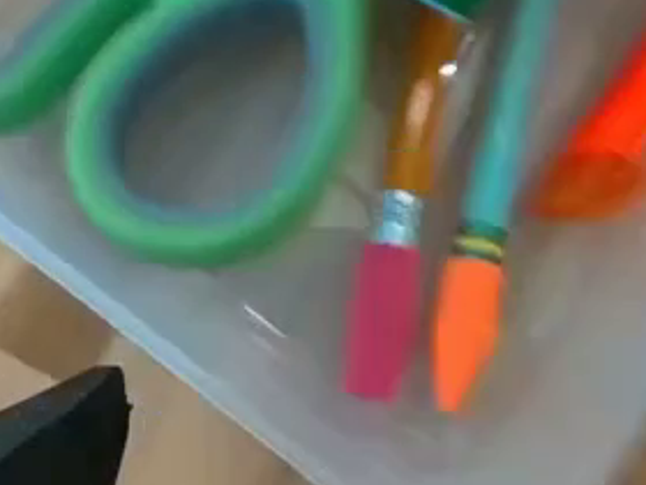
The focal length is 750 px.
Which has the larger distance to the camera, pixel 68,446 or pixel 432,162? Pixel 432,162.
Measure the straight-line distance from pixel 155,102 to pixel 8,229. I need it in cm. About 3.3 cm.
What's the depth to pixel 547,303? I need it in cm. About 13.4 cm.
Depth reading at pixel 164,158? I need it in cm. About 13.2 cm.
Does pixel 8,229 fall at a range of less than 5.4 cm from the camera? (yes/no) No.
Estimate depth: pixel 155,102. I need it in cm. About 13.3 cm.
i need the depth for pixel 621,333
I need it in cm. About 13.4 cm.
